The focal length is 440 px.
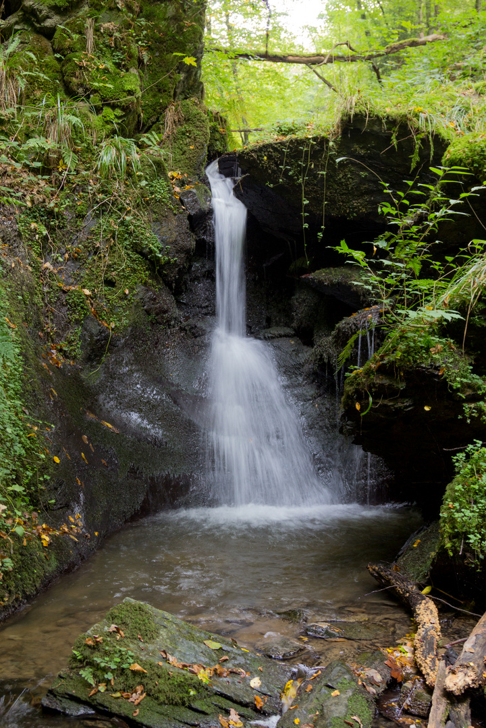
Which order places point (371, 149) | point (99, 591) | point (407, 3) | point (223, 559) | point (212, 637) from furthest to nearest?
point (407, 3) → point (371, 149) → point (223, 559) → point (99, 591) → point (212, 637)

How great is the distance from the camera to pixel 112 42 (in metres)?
7.29

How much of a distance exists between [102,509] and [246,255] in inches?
236

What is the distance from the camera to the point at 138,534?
505cm

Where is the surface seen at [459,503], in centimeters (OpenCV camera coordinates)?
(166, 107, 333)

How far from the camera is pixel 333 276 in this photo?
295 inches

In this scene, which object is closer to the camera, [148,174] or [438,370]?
[438,370]

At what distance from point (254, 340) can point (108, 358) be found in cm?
325

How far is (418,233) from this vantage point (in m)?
6.01

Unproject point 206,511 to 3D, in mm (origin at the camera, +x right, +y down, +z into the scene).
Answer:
(-502, 2022, 5941)

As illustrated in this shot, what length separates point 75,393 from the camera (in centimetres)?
546

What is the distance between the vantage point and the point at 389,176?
691 cm

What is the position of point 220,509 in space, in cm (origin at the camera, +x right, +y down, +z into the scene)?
(-31, 203, 605)

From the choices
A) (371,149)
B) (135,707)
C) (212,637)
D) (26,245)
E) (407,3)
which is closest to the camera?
(135,707)

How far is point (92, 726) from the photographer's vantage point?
212 cm

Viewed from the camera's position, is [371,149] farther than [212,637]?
Yes

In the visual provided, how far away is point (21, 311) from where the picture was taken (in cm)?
475

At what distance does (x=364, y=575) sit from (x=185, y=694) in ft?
7.82

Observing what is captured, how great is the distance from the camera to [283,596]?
3754 millimetres

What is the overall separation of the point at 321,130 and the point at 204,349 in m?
4.09

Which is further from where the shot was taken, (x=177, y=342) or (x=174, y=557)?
(x=177, y=342)

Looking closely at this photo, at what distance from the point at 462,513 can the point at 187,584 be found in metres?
2.40

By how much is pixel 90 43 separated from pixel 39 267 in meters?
4.22
